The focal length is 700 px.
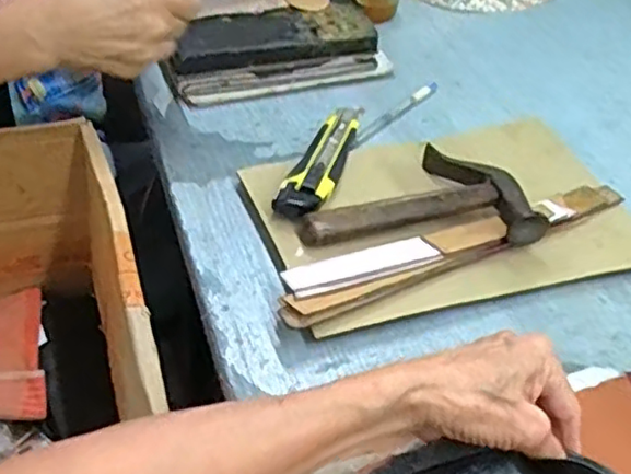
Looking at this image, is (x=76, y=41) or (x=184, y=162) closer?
(x=76, y=41)

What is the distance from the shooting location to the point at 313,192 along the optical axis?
0.534 m

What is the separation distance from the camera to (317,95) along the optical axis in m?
0.672

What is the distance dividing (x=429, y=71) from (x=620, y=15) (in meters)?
0.306

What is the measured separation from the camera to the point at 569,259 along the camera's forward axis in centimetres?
54.1

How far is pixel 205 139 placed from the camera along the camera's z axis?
0.619 m

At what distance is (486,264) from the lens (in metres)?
0.520

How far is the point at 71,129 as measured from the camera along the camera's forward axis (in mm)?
582

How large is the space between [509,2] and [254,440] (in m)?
0.711

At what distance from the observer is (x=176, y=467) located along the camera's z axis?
0.865ft

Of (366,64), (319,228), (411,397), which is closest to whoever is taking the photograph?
(411,397)

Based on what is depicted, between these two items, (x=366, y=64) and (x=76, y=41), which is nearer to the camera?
(x=76, y=41)

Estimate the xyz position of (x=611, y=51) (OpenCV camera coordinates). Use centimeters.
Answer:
(33.3, -20.8, 80.1)

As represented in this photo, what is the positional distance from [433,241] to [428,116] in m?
0.194

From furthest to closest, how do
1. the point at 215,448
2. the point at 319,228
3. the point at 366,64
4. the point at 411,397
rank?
the point at 366,64 > the point at 319,228 > the point at 411,397 > the point at 215,448

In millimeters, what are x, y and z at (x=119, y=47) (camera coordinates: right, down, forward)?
(-147, -142, 525)

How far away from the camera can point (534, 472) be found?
0.367 meters

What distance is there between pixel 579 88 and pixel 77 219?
52.2cm

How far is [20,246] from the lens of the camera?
0.652m

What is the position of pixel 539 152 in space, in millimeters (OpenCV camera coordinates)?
(195, -73, 616)

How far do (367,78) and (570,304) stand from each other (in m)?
0.303

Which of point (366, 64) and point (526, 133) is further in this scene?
point (366, 64)

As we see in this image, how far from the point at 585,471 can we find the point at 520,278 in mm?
189
